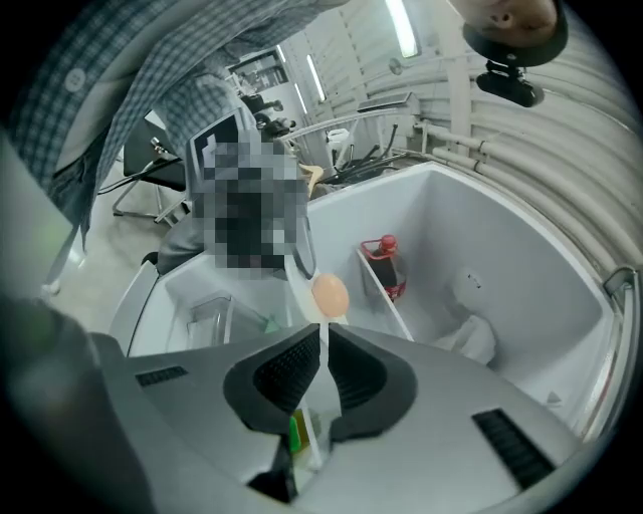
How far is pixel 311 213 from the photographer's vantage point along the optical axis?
0.940 feet

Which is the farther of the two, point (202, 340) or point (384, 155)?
point (384, 155)

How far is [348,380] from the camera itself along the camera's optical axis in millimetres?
79

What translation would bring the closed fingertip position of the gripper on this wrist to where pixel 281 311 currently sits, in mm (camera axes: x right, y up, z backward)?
(-131, -146, -382)

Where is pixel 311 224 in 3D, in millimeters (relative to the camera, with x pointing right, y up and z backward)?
(-21, 58, -301)

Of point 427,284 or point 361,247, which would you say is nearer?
point 361,247

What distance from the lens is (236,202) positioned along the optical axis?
10.9 centimetres

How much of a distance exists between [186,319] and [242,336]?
0.569 ft

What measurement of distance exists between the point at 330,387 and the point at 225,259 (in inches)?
19.78

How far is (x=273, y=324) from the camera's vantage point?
489mm

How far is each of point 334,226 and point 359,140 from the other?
1.325 metres

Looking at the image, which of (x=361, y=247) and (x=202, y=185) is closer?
(x=202, y=185)

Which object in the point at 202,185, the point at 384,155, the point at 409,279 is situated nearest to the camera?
the point at 202,185

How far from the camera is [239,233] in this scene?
12.0 centimetres

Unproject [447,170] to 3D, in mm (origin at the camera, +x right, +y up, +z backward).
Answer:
(273, 181, -253)

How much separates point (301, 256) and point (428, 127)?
1.892 meters

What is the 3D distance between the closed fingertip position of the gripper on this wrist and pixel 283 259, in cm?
7.4

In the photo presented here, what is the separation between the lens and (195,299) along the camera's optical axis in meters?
0.334

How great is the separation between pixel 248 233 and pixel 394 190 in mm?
301

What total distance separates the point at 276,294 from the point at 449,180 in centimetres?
51.0

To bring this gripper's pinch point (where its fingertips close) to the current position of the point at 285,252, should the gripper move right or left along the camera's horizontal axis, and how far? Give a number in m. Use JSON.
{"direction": "left", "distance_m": 0.031}

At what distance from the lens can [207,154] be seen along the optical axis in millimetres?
89

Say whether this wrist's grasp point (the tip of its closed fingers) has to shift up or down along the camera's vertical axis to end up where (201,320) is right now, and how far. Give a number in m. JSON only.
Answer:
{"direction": "down", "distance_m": 0.122}

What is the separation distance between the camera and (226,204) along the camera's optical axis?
0.107 m

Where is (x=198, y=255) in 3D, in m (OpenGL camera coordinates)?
(-0.293, -0.006, -0.302)

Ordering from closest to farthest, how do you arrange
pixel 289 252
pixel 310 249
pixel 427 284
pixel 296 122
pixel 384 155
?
pixel 289 252 → pixel 310 249 → pixel 427 284 → pixel 384 155 → pixel 296 122

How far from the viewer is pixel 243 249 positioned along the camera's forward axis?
0.127 meters
